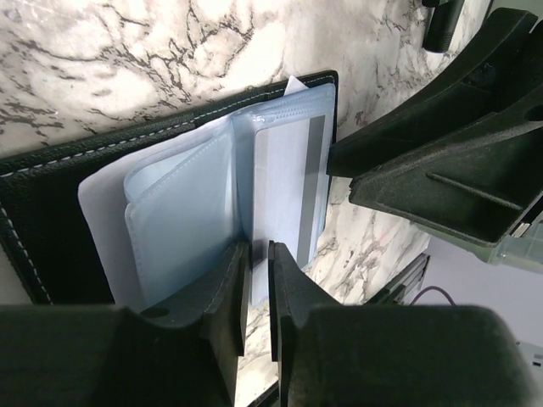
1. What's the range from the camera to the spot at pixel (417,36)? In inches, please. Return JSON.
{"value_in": 10.6}
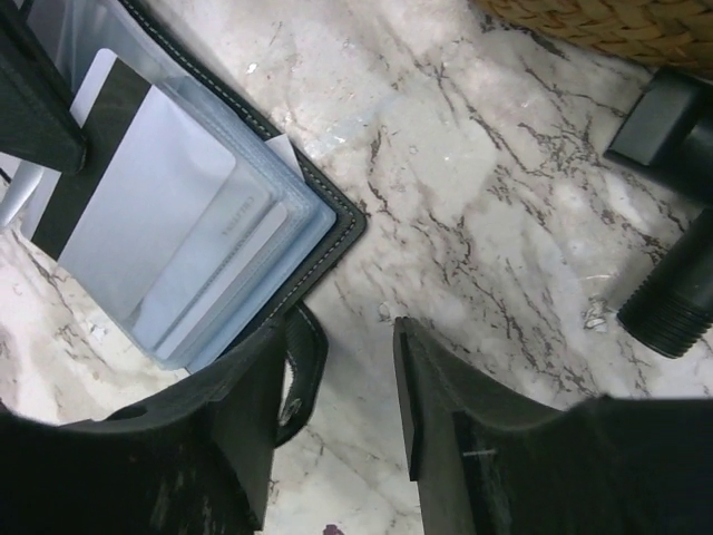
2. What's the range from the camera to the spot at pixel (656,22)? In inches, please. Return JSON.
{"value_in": 3.6}
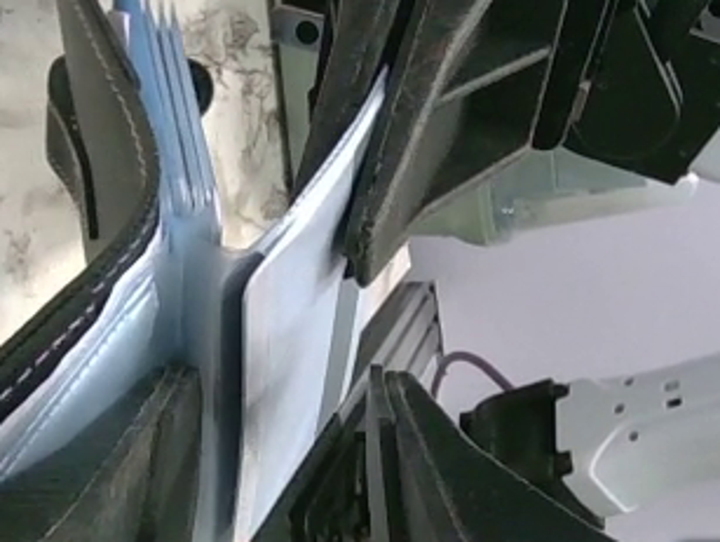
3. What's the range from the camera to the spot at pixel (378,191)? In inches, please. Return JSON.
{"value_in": 6.1}
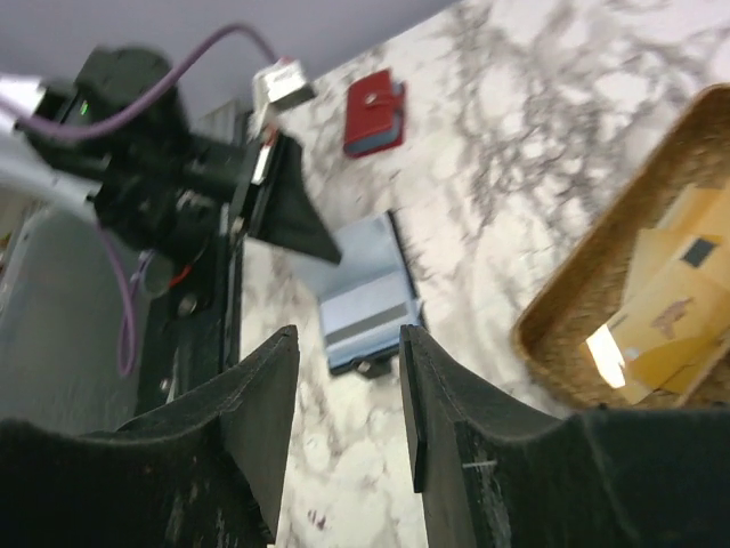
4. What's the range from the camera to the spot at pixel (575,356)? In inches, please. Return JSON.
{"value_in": 13.3}
